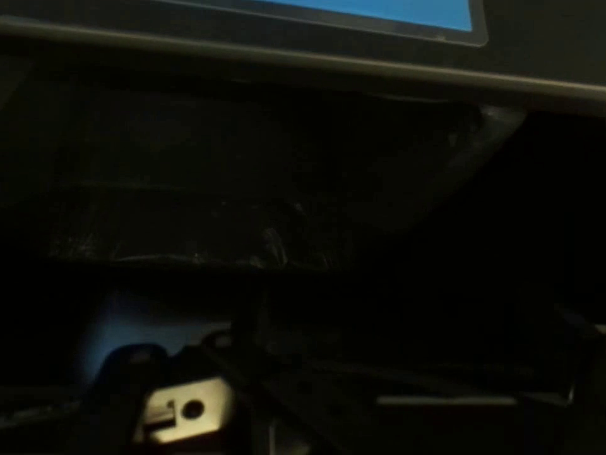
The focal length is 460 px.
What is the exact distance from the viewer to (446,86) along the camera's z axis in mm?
199

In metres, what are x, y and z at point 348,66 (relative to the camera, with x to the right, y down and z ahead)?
(0.019, -0.066, 0.189)

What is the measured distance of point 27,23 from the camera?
0.169m

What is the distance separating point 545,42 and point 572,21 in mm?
22

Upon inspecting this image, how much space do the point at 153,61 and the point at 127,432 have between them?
0.479 ft

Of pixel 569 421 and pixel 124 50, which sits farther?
pixel 124 50

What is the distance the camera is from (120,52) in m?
0.179

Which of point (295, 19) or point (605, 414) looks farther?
point (295, 19)

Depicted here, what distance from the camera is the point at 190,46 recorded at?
0.178m

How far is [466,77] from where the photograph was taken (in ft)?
0.643

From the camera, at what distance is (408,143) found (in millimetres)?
312

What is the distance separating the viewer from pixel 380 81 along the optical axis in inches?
7.74

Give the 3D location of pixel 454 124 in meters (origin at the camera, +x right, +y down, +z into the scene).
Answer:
(0.090, -0.061, 0.275)

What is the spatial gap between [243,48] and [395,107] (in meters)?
0.129

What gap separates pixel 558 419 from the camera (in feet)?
0.290
